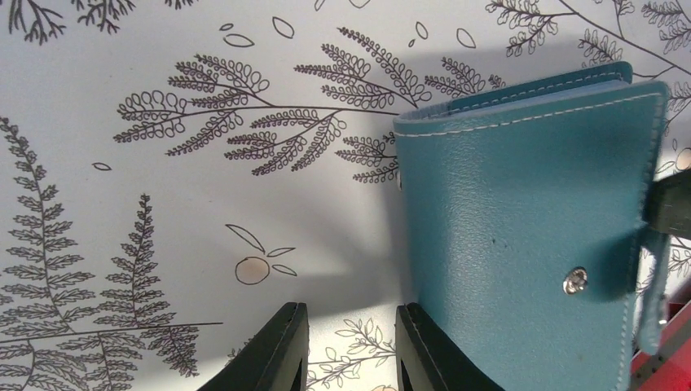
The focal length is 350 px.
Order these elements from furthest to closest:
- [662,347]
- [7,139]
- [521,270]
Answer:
[662,347]
[521,270]
[7,139]

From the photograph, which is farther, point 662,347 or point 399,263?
point 662,347

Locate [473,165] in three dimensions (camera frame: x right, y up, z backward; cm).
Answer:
(2.9, 0.6, -7.9)

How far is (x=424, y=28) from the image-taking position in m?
0.088

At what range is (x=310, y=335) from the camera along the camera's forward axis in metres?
0.100

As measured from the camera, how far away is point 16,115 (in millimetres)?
67

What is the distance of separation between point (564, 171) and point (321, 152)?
0.196ft

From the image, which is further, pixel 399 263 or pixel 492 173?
pixel 399 263

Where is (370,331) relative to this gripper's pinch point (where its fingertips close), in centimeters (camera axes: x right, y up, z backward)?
(0.5, -0.7, -1.1)

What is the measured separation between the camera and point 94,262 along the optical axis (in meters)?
0.078

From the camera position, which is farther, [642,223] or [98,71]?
[642,223]

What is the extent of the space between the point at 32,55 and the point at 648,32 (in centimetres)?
16.2

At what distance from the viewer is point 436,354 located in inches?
2.52

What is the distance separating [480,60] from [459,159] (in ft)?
0.113

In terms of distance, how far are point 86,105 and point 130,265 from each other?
3.6 cm

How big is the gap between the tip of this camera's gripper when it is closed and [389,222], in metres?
0.029

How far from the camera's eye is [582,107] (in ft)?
0.268

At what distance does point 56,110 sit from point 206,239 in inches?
1.55

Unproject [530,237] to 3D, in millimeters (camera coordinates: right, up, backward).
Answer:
(47, -11, -90)

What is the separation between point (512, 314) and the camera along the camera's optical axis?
0.097 m

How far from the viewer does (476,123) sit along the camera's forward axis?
0.077m

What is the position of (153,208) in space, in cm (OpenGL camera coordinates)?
(-4.4, -0.3, -7.9)

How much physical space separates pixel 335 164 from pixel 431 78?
34mm

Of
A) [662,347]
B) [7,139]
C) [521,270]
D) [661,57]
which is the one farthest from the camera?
[662,347]

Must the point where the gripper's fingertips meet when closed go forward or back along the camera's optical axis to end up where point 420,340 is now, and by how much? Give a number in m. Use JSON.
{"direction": "back", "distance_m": 0.025}

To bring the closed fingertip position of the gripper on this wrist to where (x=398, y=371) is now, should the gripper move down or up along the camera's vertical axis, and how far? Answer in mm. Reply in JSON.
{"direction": "down", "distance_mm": 19}

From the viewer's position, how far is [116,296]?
0.266 feet
